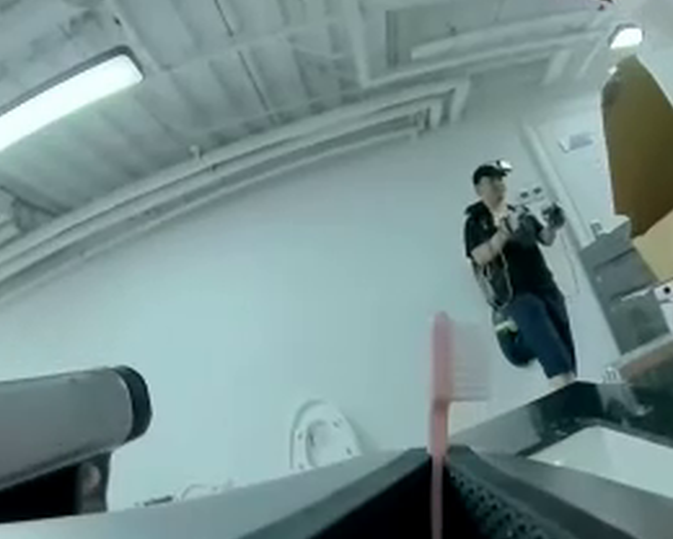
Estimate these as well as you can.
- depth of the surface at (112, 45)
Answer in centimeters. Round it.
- The camera is 179 centimeters from the surface at (112, 45).
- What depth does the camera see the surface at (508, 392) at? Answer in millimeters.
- It's roughly 2142 millimeters from the lens.
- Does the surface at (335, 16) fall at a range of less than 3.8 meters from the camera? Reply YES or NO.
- YES
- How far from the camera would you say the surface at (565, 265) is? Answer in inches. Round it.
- I'd estimate 93 inches.
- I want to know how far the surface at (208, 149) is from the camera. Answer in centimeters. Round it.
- 280 centimeters.
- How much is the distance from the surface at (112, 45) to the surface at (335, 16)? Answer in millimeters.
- Close to 1141 millimeters.
